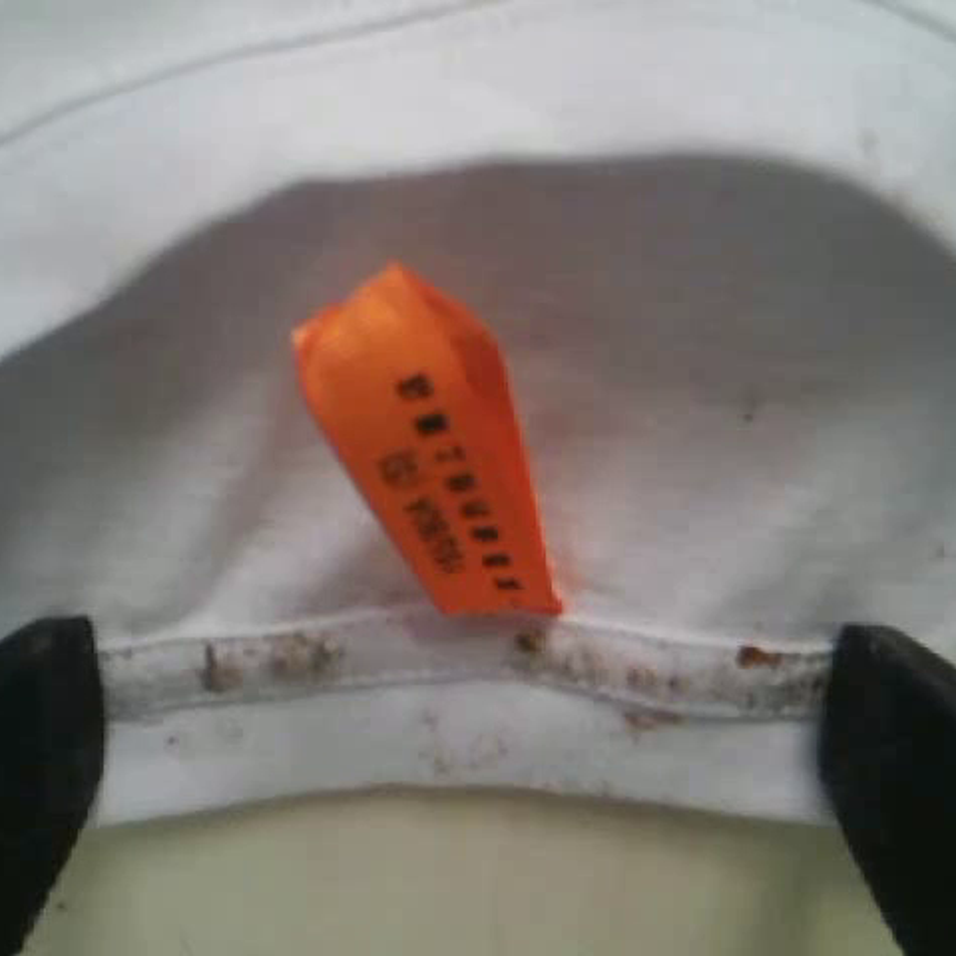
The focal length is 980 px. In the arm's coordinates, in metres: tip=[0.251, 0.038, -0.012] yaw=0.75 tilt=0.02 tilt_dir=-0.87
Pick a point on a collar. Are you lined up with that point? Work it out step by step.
Collar: at (467, 668)
Where the gripper would land: (475, 695)
Error right in the image ≈ -0.001 m
Error up in the image ≈ 0.004 m
Image right, in the arm's axes = (cos(yaw), sin(yaw)) = (cos(0.75), sin(0.75)) = (0.732, 0.682)
Image up, in the arm's axes = (-sin(yaw), cos(yaw)) = (-0.682, 0.732)
Move = error right × image right + error up × image up = -0.001 × (0.732, 0.682) + 0.004 × (-0.682, 0.732) = (-0.003, 0.002) m
Target = tip + move = (0.251, 0.038) + (-0.003, 0.002) = (0.248, 0.040) m
Length of the move = √((-0.003)² + 0.002²) = 0.004 m
Lined up (within 0.02 m)? 0.004 < 0.02, so yes
